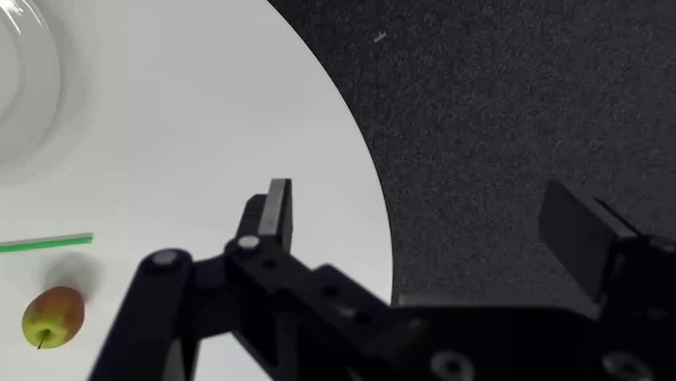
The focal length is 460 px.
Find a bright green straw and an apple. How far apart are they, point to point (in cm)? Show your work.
Bright green straw: pixel (77, 239), depth ≈ 57.9 cm
Apple: pixel (53, 318), depth ≈ 54.6 cm
Gap in the image plane ≈ 8.8 cm
Depth gap = 57.9 − 54.6 = 3.3 cm
Total distance = √(gap in the image plane² + depth gap²) = √(8.8² + 3.3²) = 9.4 cm
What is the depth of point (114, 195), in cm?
56.7
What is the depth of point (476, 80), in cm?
139.7
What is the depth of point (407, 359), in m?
0.07
